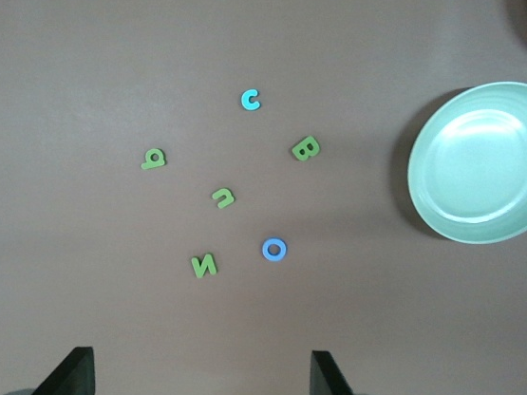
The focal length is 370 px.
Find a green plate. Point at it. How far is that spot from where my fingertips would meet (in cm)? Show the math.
Where the fingertips would meet: at (203, 368), depth: about 16.4 cm
Green plate: at (468, 154), depth: about 46.9 cm
Forward = object depth - fingertip depth = 46.9 - 16.4 = 30.5 cm
Right of the fingertips: about 32.2 cm
Down from the fingertips: about -15.9 cm
Straight-line distance = sqrt(forward^2 + right^2 + down^2) = sqrt(30.5^2 + 32.2^2 + (-15.9)^2) = 47.1 cm
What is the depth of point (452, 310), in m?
0.528
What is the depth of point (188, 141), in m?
0.488
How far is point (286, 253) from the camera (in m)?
0.520
